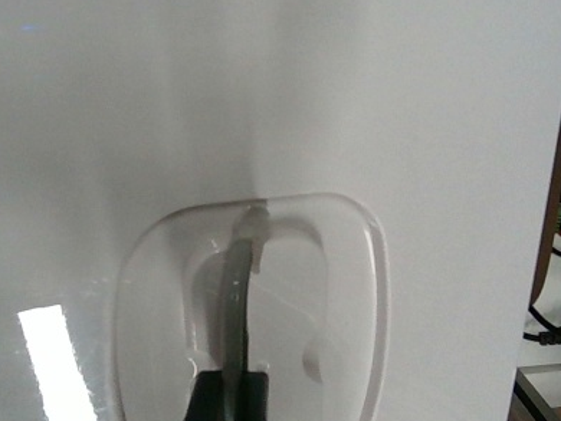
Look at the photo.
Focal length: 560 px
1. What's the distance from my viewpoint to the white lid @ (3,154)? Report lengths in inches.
6.9 inches.
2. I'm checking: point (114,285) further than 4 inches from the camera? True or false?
True.
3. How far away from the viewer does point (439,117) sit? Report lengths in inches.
7.9 inches.
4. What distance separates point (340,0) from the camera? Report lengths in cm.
18.0 centimetres.
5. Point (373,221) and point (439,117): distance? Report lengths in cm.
4.5 centimetres.
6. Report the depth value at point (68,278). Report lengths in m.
0.195 metres.
